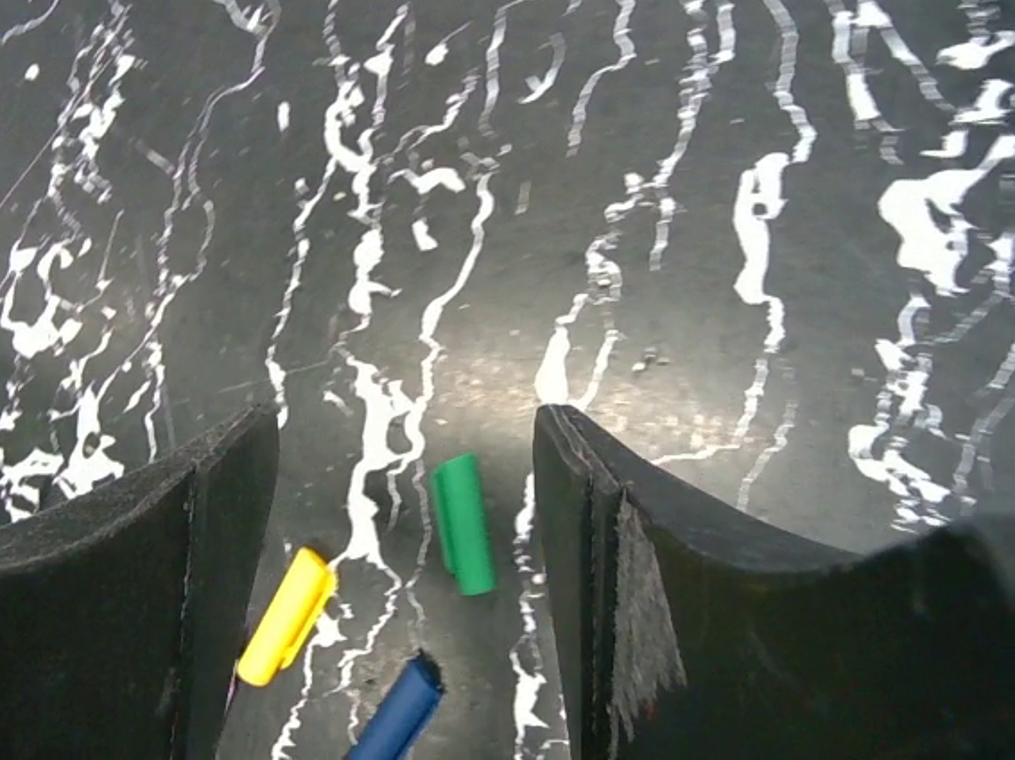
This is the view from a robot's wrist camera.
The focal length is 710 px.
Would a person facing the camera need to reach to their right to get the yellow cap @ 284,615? Yes.
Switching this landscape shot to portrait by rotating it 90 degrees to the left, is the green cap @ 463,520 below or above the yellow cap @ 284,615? Above.
